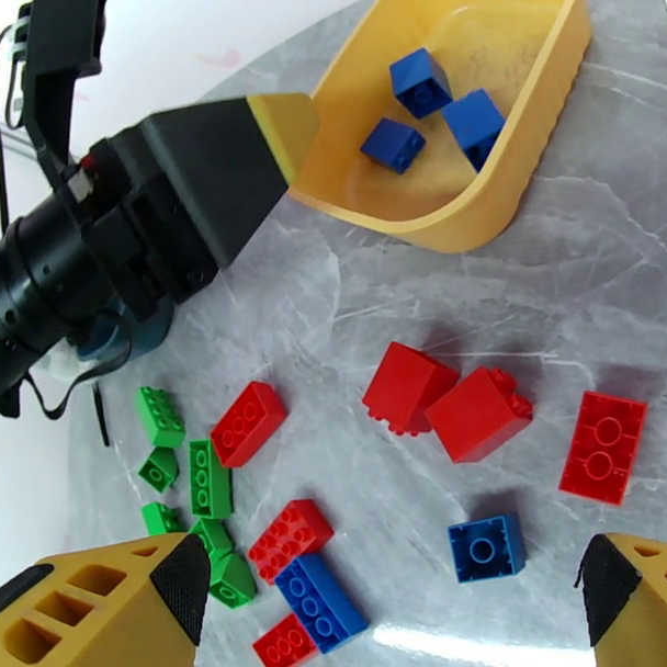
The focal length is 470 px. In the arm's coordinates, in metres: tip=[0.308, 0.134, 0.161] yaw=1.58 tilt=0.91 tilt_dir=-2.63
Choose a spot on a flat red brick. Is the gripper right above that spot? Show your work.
Flat red brick: pixel (602, 447)
Going straight down, the gripper lands at: (555, 504)
Error right in the image ≈ 0.028 m
Error up in the image ≈ 0.027 m
Image right, in the arm's axes = (cos(yaw), sin(yaw)) = (cos(1.58), sin(1.58)) = (-0.009, 1.000)
Image up, in the arm's axes = (-sin(yaw), cos(yaw)) = (-1.000, -0.009)
Move = error right × image right + error up × image up = 0.028 × (-0.009, 1.000) + 0.027 × (-1.000, -0.009) = (-0.027, 0.028) m
New position = tip + move = (0.308, 0.134) + (-0.027, 0.028) = (0.281, 0.162) m
Length of the move = √((-0.027)² + 0.028²) = 0.039 m
Lined up (within 0.02 m)? 0.039 ≥ 0.02, so no
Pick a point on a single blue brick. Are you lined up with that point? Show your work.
Single blue brick: pixel (487, 550)
Going straight down, the gripper lands at: (555, 504)
Error right in the image ≈ -0.032 m
Error up in the image ≈ -0.022 m
Image right, in the arm's axes = (cos(yaw), sin(yaw)) = (cos(1.58), sin(1.58)) = (-0.009, 1.000)
Image up, in the arm's axes = (-sin(yaw), cos(yaw)) = (-1.000, -0.009)
Move = error right × image right + error up × image up = -0.032 × (-0.009, 1.000) + (-0.022) × (-1.000, -0.009) = (0.022, -0.032) m
New position = tip + move = (0.308, 0.134) + (0.022, -0.032) = (0.330, 0.102) m
Length of the move = √(0.022² + (-0.032)²) = 0.039 m
Lined up (within 0.02 m)? 0.039 ≥ 0.02, so no
